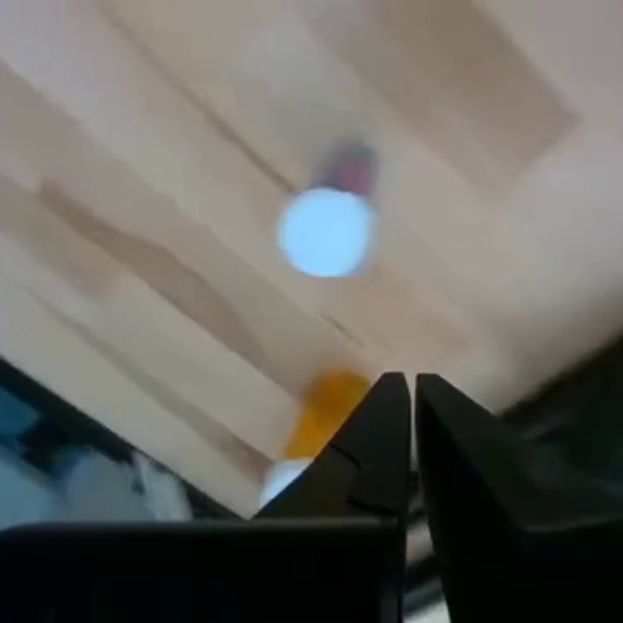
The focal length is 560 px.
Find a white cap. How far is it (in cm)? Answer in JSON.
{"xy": [326, 225], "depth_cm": 16.4}
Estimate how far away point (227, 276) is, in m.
0.250
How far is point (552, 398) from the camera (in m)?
0.245
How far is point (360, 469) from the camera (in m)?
0.068
